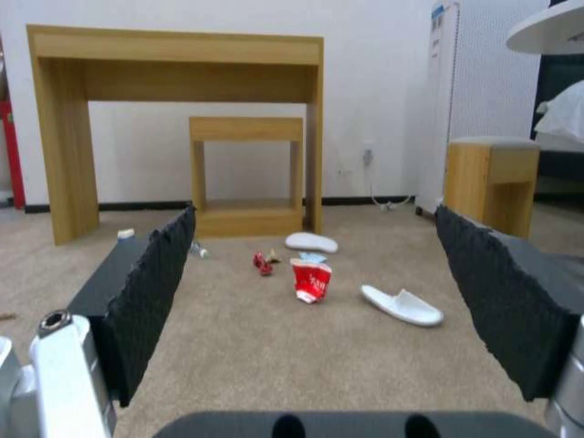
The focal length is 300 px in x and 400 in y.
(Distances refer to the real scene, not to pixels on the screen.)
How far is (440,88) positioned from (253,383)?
1.721 m

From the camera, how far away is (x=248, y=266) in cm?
127.2

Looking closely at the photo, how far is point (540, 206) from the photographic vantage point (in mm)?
2330

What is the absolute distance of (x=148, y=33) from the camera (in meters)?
1.373

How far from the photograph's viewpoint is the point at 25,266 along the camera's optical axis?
1.250 meters

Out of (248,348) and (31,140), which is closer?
(248,348)

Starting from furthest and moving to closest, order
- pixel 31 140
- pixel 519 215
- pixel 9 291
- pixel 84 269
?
1. pixel 31 140
2. pixel 519 215
3. pixel 84 269
4. pixel 9 291

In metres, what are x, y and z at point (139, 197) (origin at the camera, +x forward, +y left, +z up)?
(2.116, 1.114, 0.116)

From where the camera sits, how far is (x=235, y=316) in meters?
0.937

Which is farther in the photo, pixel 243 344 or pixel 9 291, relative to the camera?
pixel 9 291

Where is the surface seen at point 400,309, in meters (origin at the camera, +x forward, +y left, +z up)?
(0.922, -0.343, -0.218)

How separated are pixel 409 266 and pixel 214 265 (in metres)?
0.862

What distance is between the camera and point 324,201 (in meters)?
2.283

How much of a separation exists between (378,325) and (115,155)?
78.86 inches

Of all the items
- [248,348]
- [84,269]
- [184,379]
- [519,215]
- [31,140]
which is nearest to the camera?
[184,379]

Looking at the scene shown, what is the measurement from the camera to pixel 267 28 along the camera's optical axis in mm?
2077

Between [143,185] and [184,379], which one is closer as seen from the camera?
[184,379]

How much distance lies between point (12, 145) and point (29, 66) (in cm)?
48.5

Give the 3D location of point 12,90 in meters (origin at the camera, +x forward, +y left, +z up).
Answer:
(1.903, 1.837, 0.629)

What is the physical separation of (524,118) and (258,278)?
1.780 m

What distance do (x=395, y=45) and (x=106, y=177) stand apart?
88.62 inches

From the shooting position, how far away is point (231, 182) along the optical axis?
7.178ft

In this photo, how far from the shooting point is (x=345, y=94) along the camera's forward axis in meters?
2.208
